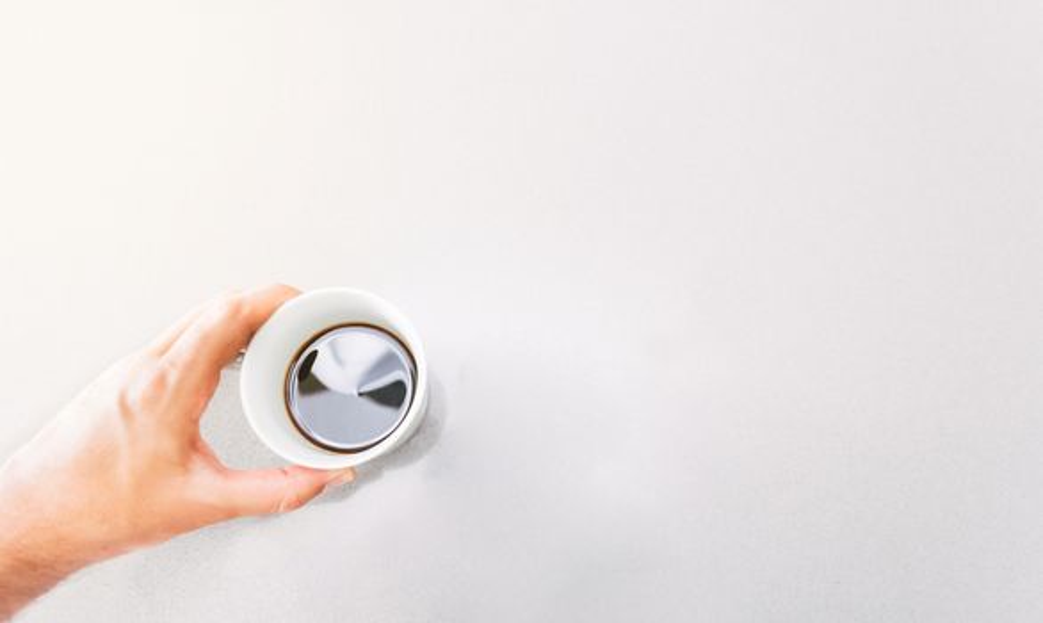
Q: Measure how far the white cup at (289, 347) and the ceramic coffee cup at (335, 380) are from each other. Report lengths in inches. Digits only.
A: 1.1
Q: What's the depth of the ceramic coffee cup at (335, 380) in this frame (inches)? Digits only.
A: 16.6
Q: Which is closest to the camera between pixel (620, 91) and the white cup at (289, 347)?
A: white cup at (289, 347)
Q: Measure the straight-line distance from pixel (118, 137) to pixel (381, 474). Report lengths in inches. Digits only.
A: 9.5
